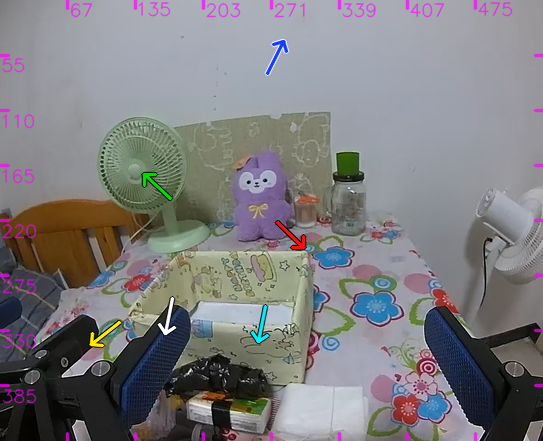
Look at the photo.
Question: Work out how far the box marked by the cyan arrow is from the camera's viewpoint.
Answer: 25.1cm

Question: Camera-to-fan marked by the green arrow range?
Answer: 53.7cm

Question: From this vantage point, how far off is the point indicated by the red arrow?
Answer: 59.8cm

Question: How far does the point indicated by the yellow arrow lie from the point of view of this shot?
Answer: 12.4cm

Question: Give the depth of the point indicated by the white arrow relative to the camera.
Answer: 8.9cm

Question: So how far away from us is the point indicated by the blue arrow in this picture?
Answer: 61.4cm

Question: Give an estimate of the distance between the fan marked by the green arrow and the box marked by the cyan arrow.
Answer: 43.4cm

